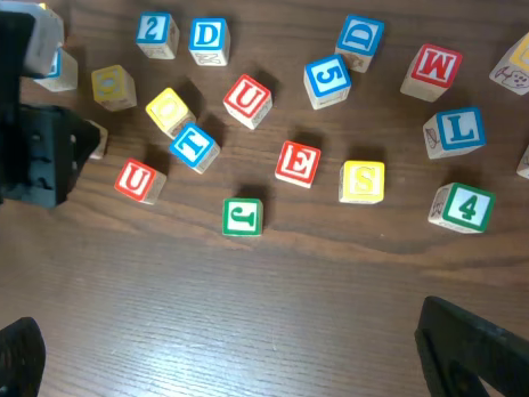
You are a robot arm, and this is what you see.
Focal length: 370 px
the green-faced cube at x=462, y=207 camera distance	10.6 inches
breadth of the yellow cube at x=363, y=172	1.3 inches
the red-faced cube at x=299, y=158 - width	1.2 inches
